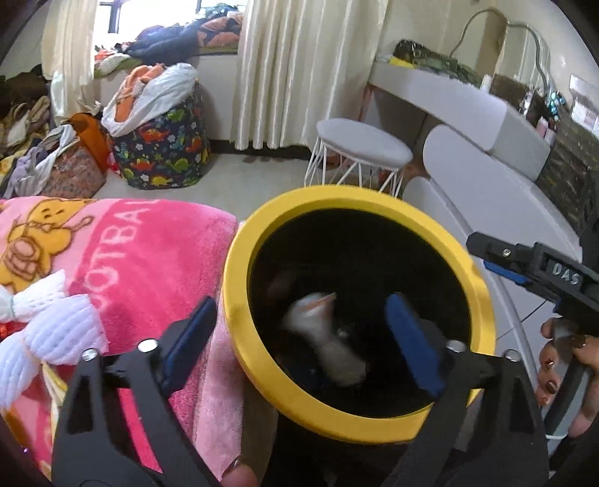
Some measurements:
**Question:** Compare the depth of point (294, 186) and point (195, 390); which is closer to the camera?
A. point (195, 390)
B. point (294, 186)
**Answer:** A.

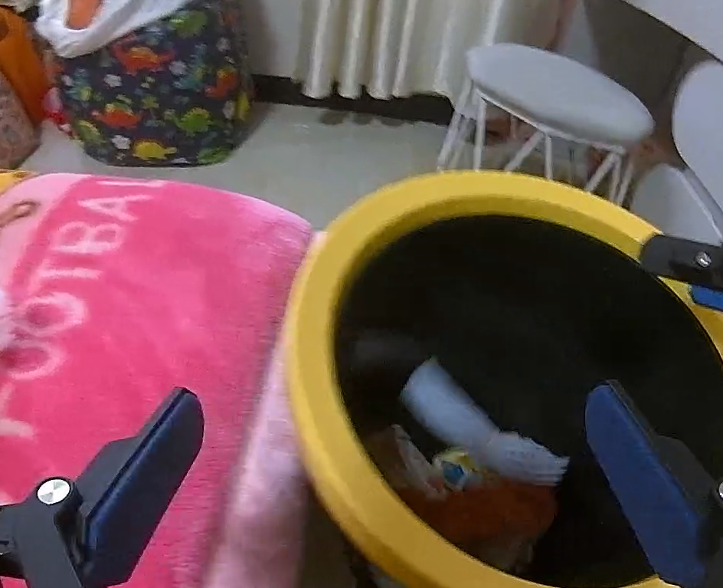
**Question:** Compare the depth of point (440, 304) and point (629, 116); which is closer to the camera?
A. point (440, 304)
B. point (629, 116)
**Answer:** A.

